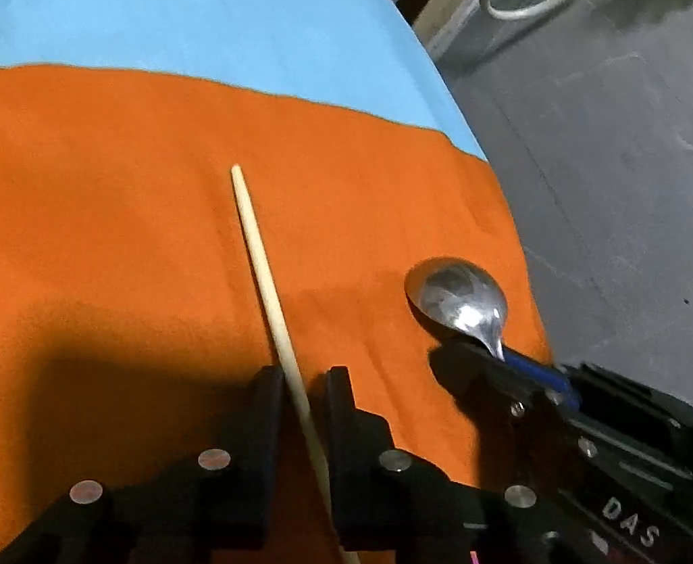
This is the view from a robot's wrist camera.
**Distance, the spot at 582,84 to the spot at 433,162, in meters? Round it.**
About 0.60 metres, straight-line.

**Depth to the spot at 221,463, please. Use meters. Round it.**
Approximately 0.08 metres.

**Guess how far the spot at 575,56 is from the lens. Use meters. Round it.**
0.57 metres from the camera.

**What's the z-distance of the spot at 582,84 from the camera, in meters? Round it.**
It's roughly 0.57 metres from the lens.

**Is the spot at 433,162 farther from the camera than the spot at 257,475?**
Yes

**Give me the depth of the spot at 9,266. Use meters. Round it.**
The camera is 0.09 metres from the spot at 9,266.

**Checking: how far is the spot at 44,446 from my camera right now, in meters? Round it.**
Maybe 0.08 metres.

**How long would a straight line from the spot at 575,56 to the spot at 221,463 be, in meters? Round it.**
Roughly 0.79 metres in a straight line.

